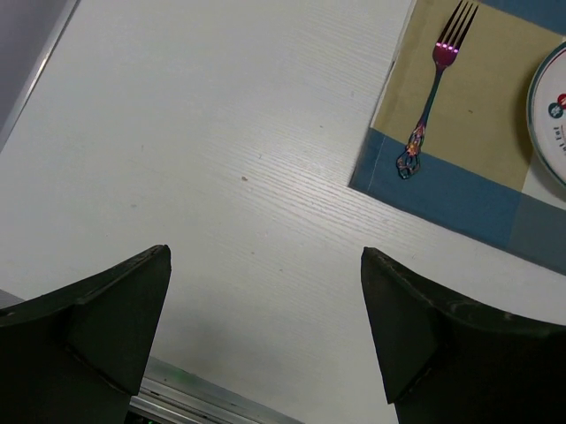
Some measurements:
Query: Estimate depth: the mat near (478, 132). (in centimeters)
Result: Roughly 38.1 cm
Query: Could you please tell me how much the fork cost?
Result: I'm afraid I can't tell the fork's price from a photo.
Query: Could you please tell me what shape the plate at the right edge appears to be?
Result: Round, though partly cut off.
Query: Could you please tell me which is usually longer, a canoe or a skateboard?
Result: A canoe.
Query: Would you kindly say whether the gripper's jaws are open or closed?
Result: They are open.
